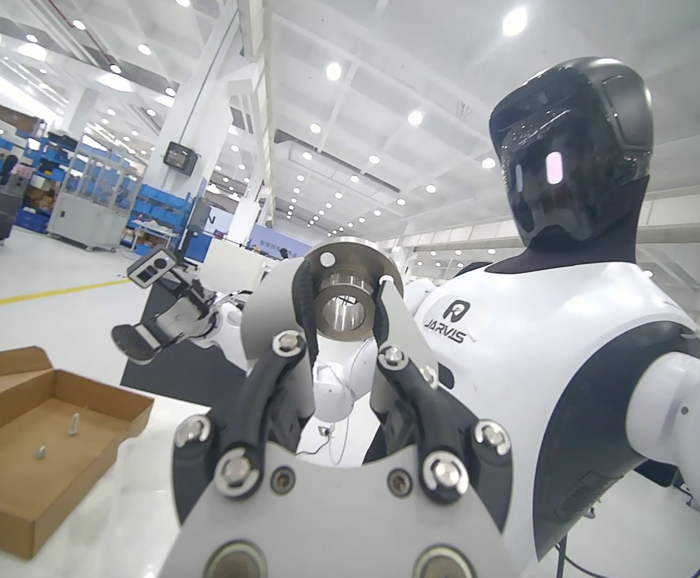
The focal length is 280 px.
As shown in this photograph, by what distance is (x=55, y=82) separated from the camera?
492.5cm

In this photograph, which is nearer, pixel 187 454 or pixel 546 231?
pixel 187 454

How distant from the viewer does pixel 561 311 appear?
0.872ft

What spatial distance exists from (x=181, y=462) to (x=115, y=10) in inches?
299.30

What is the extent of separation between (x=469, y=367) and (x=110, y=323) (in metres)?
3.332

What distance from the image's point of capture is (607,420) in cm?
22.6

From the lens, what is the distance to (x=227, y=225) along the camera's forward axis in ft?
22.292

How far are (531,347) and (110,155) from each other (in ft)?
21.833

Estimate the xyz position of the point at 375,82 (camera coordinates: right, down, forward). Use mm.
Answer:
(413, -3387, 4402)

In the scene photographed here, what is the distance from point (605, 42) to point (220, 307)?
475.3cm

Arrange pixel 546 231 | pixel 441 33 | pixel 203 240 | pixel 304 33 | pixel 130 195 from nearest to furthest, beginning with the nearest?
pixel 546 231, pixel 441 33, pixel 304 33, pixel 130 195, pixel 203 240

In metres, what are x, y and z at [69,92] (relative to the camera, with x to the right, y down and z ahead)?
(-5.904, -4.143, 5.005)

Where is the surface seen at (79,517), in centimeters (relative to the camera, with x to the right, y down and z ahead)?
(-38.2, 32.4, 33.3)

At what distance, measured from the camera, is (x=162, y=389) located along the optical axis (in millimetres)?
1199

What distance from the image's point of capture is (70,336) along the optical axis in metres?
2.032

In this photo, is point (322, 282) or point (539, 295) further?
point (539, 295)

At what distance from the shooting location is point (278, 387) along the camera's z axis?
0.082 meters

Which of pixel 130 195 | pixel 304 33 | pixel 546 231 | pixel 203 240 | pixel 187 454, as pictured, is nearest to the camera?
pixel 187 454

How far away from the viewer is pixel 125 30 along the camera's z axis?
4.448 metres

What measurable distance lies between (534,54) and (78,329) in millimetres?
5754

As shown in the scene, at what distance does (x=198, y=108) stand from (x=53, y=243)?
3.419 metres

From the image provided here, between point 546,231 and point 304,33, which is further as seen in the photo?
point 304,33

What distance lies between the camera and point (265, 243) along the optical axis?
706.8cm
